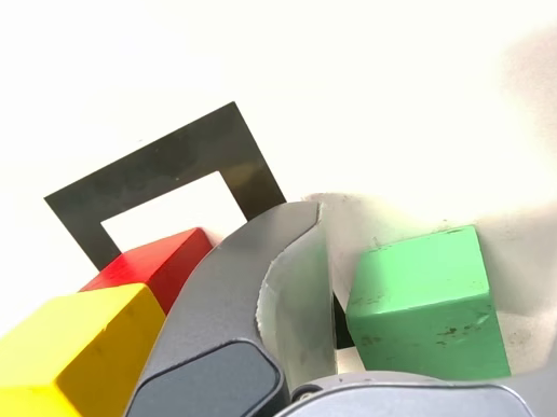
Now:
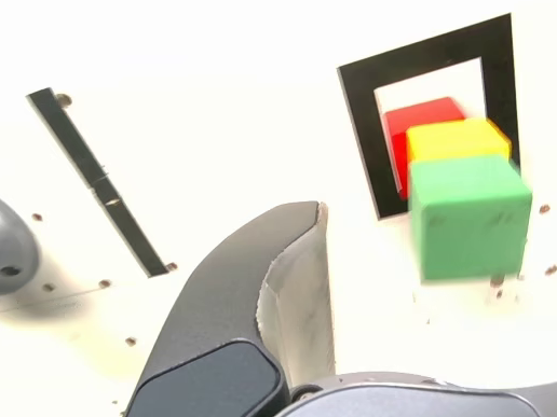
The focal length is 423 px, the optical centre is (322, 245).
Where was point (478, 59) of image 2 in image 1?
[216, 174]
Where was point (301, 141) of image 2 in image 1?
[47, 288]
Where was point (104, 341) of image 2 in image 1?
out of view
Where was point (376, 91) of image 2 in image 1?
[103, 223]
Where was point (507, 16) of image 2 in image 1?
[232, 107]
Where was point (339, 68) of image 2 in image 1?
[46, 199]
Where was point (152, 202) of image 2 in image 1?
out of view
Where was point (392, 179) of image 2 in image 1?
hidden
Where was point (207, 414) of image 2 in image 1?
on the gripper
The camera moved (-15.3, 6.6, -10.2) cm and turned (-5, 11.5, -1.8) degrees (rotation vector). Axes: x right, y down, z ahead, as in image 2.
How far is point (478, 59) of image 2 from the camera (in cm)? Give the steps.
In image 1: (216, 174)
Lens distortion: small
Corrected for the turn = (216, 174) rotated by (5, -11.5, 1.8) degrees = (120, 123)
Parallax in x = 120 − 478 = -358 px
Pixels from centre = 120 − 322 = -202 px
Depth = (focal length × move right − pixels from centre × move ahead) / parallax = (423 × (-15.3) − (-202) × (-10.2)) / (-358) = (-6471.9 − 2060.4) / (-358) = -8532.3 / (-358) = 23.8 cm
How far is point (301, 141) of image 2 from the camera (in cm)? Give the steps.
In image 1: (47, 288)
Lens distortion: small
Corrected for the turn = (47, 288) rotated by (5, -11.5, 1.8) degrees = (-93, 243)
Parallax in x = -93 − 301 = -394 px
Pixels from centre = -93 − 322 = -415 px
Depth = (focal length × move right − pixels from centre × move ahead) / parallax = (423 × (-15.3) − (-415) × (-10.2)) / (-394) = (-6471.9 − 4233) / (-394) = -10704.9 / (-394) = 27.2 cm
